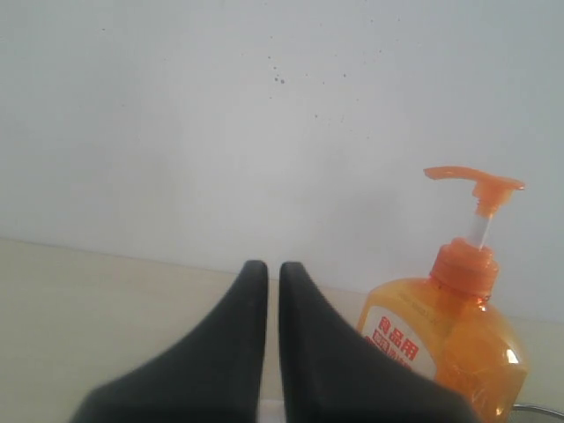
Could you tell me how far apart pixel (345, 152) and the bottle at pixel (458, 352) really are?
Around 46.3 cm
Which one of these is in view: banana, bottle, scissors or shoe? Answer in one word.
Bottle
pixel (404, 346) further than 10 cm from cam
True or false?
True
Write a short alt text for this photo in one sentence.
An orange pump bottle stands on a light surface in front of a plain pale wall, with dark gripper fingers in the foreground.
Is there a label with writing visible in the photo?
Yes, there is a pale label with writing on it.
